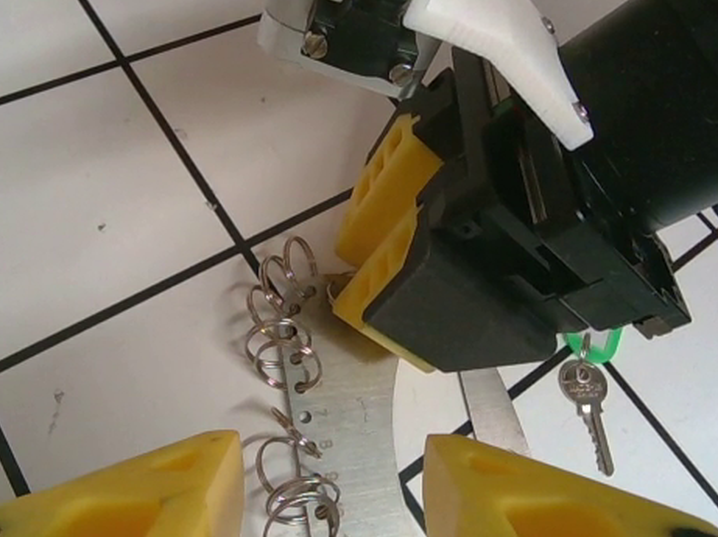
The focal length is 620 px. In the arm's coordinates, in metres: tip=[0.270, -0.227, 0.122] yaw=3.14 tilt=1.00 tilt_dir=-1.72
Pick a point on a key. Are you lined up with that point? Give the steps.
Key: pixel (581, 379)
Going straight down, the gripper lands at: (247, 527)
Error right in the picture ≈ 0.125 m
Error up in the picture ≈ 0.054 m
Picture right, in the arm's axes = (cos(yaw), sin(yaw)) = (cos(3.14), sin(3.14)) = (-1.000, 0.002)
Picture up, in the arm's axes = (-sin(yaw), cos(yaw)) = (-0.002, -1.000)
Move = error right * picture right + error up * picture up = 0.125 * (-1.000, 0.002) + 0.054 * (-0.002, -1.000) = (-0.125, -0.054) m
New position = tip + move = (0.270, -0.227) + (-0.125, -0.054) = (0.145, -0.281) m
Length of the move = sqrt((-0.125)^2 + (-0.054)^2) = 0.136 m
Lined up (within 0.02 m)? 0.136 >= 0.02, so no
